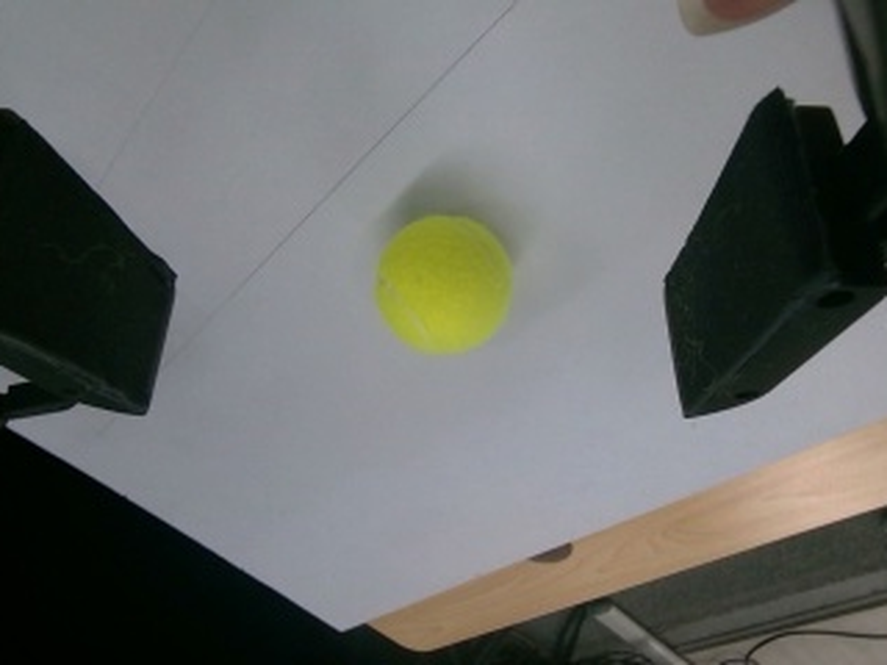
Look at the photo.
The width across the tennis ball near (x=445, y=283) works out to 2.5 inches.
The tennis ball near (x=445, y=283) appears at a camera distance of 10.4 inches.
